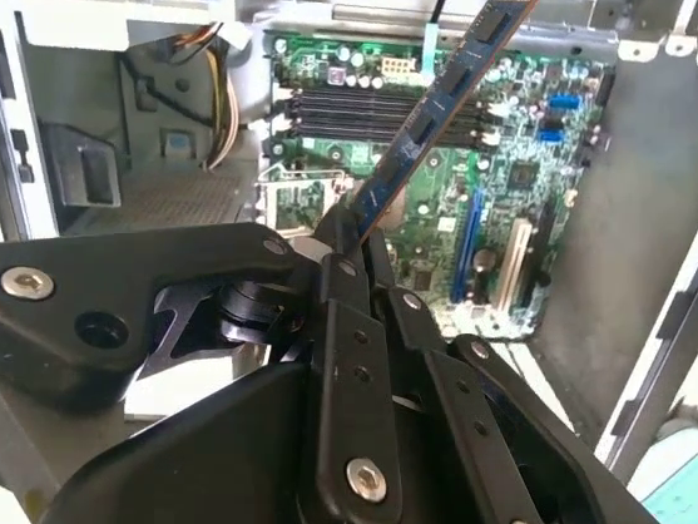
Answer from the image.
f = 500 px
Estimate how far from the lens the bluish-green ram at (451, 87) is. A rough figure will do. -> 138 millimetres.
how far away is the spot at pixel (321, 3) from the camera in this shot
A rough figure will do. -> 327 millimetres.
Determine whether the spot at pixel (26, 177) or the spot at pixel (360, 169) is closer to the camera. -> The spot at pixel (26, 177).
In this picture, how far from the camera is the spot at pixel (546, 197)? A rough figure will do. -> 400 millimetres.
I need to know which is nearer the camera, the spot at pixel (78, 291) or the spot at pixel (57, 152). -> The spot at pixel (78, 291).
